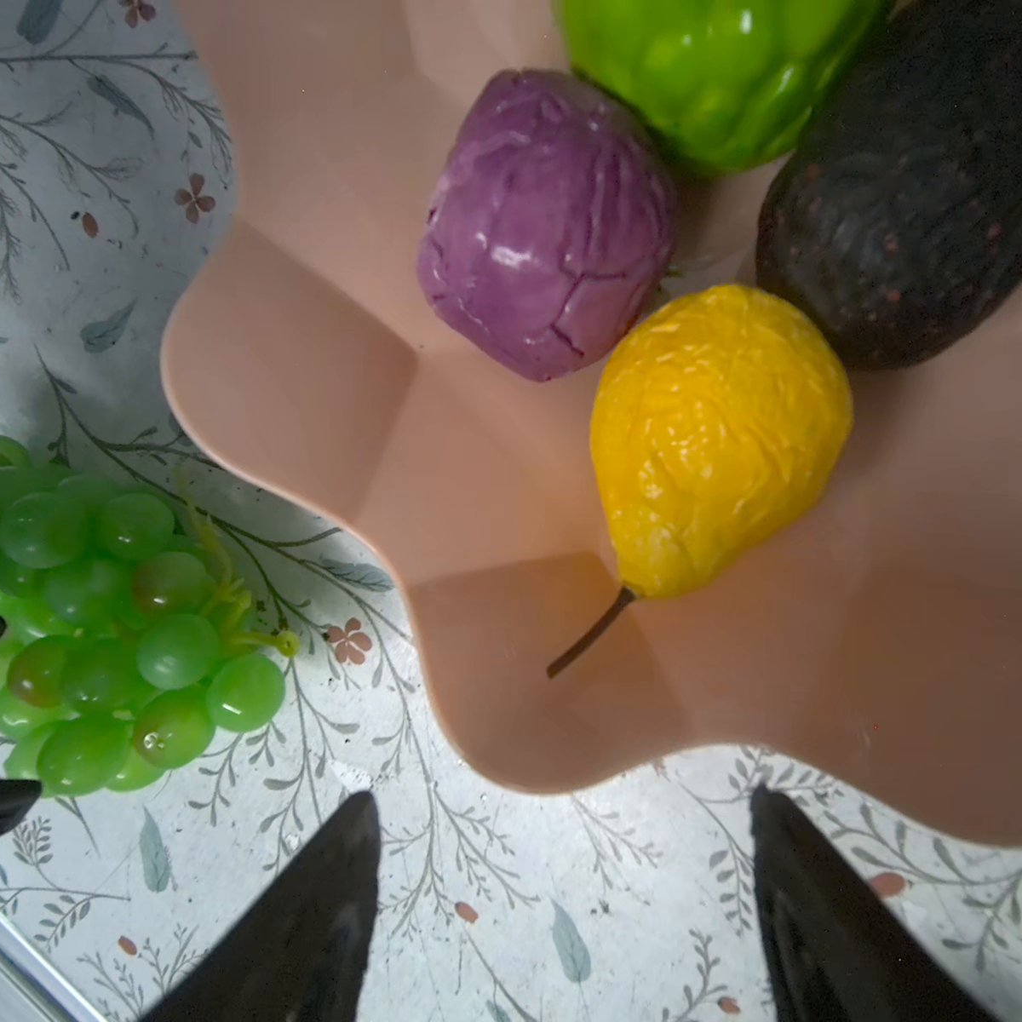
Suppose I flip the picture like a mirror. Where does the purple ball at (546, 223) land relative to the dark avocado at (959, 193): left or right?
Right

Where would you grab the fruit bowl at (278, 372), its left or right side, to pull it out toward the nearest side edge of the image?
Left

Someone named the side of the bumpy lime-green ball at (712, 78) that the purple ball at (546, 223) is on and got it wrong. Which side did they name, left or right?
Right

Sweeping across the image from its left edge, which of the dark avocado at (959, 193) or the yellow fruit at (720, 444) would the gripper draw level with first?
The yellow fruit

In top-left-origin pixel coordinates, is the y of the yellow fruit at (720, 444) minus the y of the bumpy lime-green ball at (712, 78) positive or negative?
Positive

